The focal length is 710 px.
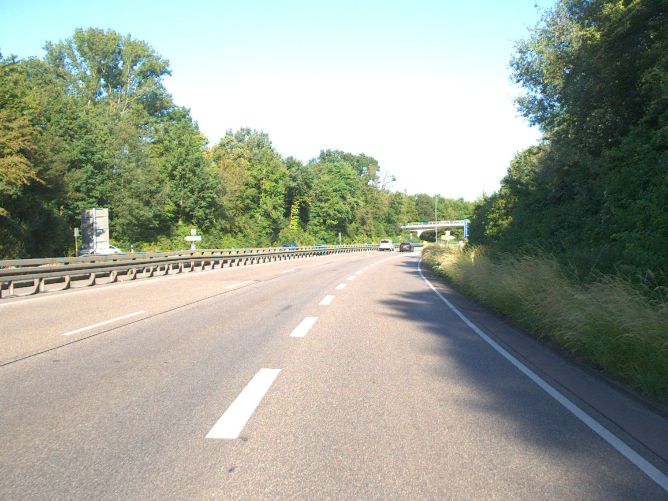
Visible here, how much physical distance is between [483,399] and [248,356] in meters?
3.81

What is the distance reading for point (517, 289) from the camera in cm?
1126

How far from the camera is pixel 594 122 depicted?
24743 mm

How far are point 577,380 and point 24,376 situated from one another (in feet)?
20.8

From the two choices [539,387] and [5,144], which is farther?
[5,144]

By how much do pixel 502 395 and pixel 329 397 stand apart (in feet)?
5.95

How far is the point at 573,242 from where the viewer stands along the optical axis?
25.2 meters

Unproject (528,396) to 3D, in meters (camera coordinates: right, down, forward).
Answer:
(2.03, 1.46, 7.36)

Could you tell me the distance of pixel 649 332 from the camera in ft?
22.8

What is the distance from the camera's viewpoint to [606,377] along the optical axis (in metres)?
8.17

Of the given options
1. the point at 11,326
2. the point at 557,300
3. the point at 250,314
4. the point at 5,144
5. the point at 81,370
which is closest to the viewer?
the point at 81,370

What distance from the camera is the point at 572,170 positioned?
90.0 feet

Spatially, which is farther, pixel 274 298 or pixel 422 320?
pixel 274 298

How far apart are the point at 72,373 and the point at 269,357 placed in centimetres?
247

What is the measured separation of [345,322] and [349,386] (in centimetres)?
625

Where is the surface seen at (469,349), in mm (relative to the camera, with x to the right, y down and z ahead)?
(2037, 1414, 10637)

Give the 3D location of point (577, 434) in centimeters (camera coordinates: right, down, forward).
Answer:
(204, 146, 587)

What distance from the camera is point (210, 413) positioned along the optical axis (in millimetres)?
6539

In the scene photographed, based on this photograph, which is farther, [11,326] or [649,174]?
[649,174]

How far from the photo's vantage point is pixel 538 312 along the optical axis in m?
10.9

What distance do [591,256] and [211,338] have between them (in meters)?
13.0

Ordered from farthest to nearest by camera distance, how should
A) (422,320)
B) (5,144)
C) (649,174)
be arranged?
1. (5,144)
2. (649,174)
3. (422,320)

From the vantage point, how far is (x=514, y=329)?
43.4 feet
